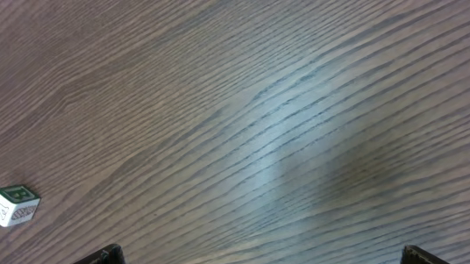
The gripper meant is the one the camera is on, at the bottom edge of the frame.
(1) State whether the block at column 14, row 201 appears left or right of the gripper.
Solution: Left, judging by the image.
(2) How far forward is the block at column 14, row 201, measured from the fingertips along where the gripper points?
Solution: The block at column 14, row 201: 6.9 inches.
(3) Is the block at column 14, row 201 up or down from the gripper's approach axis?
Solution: The gripper should go down.
